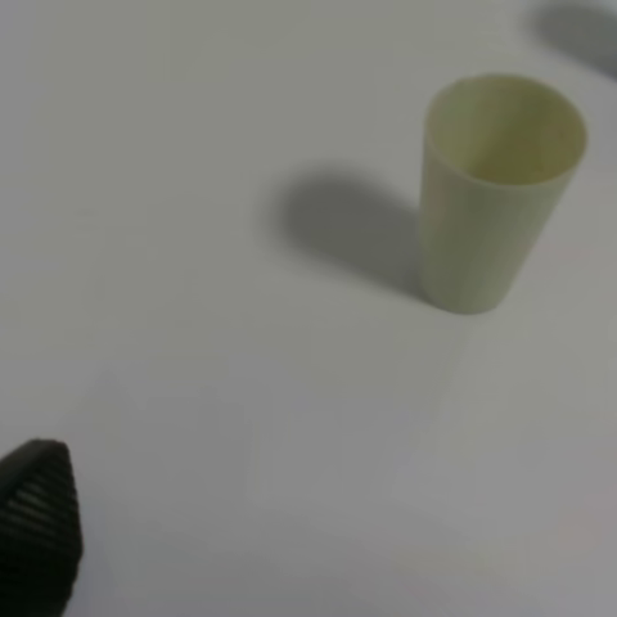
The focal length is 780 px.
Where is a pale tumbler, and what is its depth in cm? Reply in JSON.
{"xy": [498, 192], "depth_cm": 29.2}
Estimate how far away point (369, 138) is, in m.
0.452
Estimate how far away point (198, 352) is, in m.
0.354
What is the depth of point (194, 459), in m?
0.321
